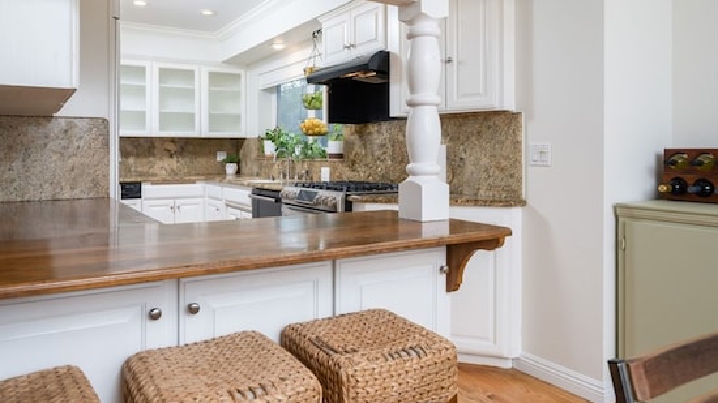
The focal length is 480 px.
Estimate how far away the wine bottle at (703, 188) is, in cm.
225.1
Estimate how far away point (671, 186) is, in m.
2.387
